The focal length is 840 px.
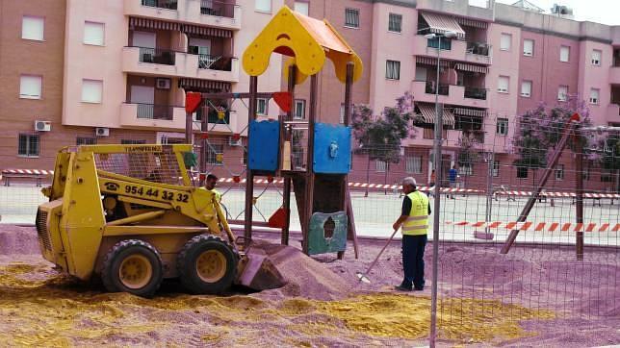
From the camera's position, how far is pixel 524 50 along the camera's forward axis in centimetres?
5862

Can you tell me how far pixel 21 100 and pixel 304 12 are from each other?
17.0 meters

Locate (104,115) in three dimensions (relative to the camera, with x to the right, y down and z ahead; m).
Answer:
(-10.46, -2.96, 42.81)

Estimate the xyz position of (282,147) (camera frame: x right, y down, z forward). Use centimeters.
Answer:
(-43, -42, 1330)

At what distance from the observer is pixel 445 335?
28.2ft

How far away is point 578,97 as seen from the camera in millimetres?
59125

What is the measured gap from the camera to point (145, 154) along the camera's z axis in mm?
11141

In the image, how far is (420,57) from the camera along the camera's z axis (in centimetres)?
5378

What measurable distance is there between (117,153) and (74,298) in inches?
76.7

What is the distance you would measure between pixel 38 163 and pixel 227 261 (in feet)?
47.8

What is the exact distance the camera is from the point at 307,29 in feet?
43.7

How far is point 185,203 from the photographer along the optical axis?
1100 cm

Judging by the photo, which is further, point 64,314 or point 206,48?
point 206,48

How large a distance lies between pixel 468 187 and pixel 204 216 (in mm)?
11703

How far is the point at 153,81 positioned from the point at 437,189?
129 ft

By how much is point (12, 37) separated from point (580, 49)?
39.9m

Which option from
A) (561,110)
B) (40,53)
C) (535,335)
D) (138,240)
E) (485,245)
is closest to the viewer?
(535,335)

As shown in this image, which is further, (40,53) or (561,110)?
(561,110)

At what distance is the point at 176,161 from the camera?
11234 mm

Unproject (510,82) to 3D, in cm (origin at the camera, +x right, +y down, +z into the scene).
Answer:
(1377, -631, 5772)

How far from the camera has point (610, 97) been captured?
2493 inches

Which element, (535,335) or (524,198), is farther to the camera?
(524,198)

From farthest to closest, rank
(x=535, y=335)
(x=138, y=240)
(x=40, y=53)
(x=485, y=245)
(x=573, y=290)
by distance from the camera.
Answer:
1. (x=40, y=53)
2. (x=485, y=245)
3. (x=573, y=290)
4. (x=138, y=240)
5. (x=535, y=335)
